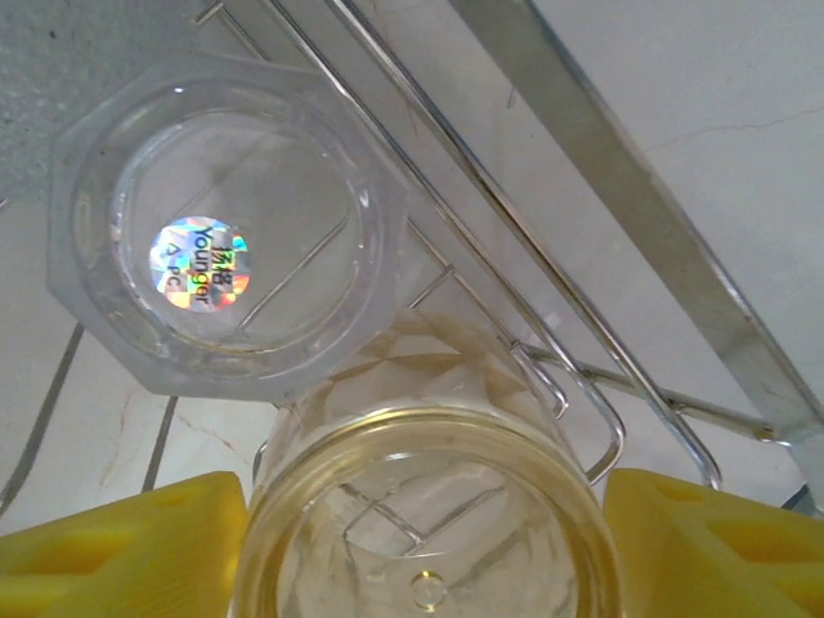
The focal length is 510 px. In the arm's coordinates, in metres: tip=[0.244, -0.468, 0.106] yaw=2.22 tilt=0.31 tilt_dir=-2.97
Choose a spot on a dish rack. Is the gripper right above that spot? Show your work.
Dish rack: at (344, 25)
Spot straight below the gripper: (385, 370)
Error right in the image: about -0.010 m
Error up in the image: about 0.107 m
Image right, in the arm's axes = (cos(yaw), sin(yaw)) = (cos(2.22), sin(2.22)) = (-0.605, 0.797)
Image up, in the arm's axes = (-sin(yaw), cos(yaw)) = (-0.797, -0.605)
Move = error right * image right + error up * image up = -0.010 * (-0.605, 0.797) + 0.107 * (-0.797, -0.605) = (-0.079, -0.073) m
New position = tip + move = (0.244, -0.468) + (-0.079, -0.073) = (0.165, -0.541) m
Distance to move = sqrt((-0.079)^2 + (-0.073)^2) = 0.108 m
Lined up (within 0.02 m)? 0.108 >= 0.02, so no
